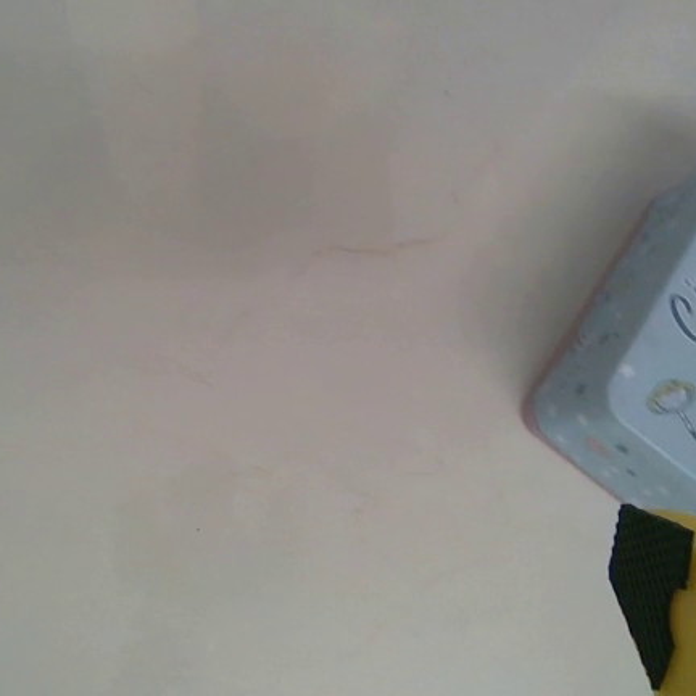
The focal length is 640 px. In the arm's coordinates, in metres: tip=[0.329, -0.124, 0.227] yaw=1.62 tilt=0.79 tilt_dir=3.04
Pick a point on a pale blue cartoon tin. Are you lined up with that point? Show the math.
Pale blue cartoon tin: pixel (667, 398)
Going straight down, the gripper lands at: (233, 523)
Offset right in the picture: about 0.168 m
Offset up in the picture: about 0.046 m
Picture right, in the arm's axes = (cos(yaw), sin(yaw)) = (cos(1.62), sin(1.62)) = (-0.049, 0.999)
Picture up, in the arm's axes = (-sin(yaw), cos(yaw)) = (-0.999, -0.049)
Move = offset right * picture right + offset up * picture up = 0.168 * (-0.049, 0.999) + 0.046 * (-0.999, -0.049) = (-0.054, 0.166) m
New position = tip + move = (0.329, -0.124) + (-0.054, 0.166) = (0.275, 0.042) m
Distance to move = sqrt((-0.054)^2 + 0.166^2) = 0.175 m
Lined up (within 0.02 m)? 0.175 >= 0.02, so no
